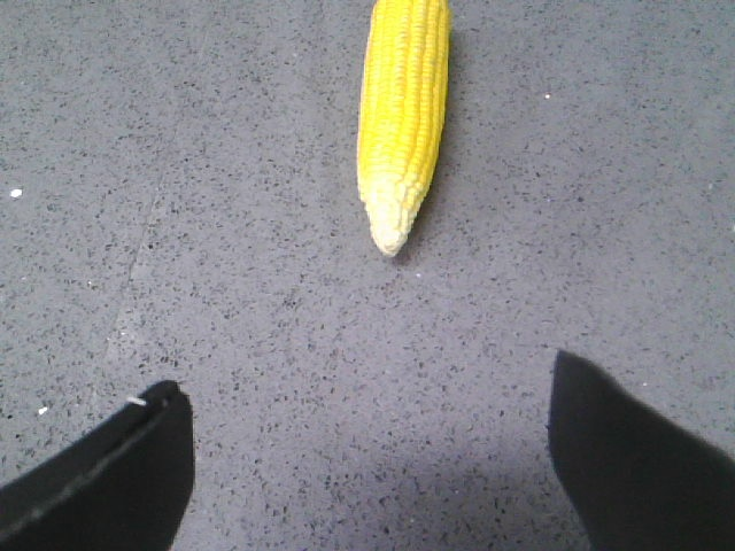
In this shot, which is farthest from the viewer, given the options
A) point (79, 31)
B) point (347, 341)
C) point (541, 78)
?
point (79, 31)

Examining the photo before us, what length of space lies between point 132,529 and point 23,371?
0.21m

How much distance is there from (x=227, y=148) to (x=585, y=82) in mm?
229

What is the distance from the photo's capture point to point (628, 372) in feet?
0.86

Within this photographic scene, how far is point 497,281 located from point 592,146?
0.11 metres

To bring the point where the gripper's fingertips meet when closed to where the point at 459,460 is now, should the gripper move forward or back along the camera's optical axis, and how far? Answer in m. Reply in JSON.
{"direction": "forward", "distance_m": 0.128}

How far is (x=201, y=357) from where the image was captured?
27.0 centimetres

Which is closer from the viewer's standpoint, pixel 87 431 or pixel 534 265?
pixel 87 431

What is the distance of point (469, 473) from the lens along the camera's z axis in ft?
0.79

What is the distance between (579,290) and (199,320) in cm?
19.0

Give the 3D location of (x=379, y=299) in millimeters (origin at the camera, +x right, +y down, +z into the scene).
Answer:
(8, 19, 285)

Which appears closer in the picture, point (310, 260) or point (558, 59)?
point (310, 260)

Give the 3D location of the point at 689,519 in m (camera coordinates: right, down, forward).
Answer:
(0.041, 0.032, 0.072)

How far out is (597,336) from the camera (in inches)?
10.74

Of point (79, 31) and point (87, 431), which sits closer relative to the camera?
point (87, 431)

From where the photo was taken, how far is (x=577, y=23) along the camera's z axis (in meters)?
0.39

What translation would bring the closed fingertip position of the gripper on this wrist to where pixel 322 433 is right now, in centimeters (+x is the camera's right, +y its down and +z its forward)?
(-2.1, 4.4, 13.4)

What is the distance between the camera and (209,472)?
24.3 cm

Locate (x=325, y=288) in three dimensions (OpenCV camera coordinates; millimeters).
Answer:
(-20, 14, 288)

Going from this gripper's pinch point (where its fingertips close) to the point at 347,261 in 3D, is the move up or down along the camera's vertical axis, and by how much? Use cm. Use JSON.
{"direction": "up", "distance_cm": 3.2}

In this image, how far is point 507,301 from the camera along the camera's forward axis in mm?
283

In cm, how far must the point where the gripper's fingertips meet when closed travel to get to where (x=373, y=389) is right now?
14.6

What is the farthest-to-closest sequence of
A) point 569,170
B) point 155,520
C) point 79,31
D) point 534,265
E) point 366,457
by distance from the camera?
1. point 79,31
2. point 569,170
3. point 534,265
4. point 366,457
5. point 155,520

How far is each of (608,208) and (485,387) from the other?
0.13 m

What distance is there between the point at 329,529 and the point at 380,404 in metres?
0.06

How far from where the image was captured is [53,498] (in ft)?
0.24

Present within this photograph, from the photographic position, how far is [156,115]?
35.2 centimetres
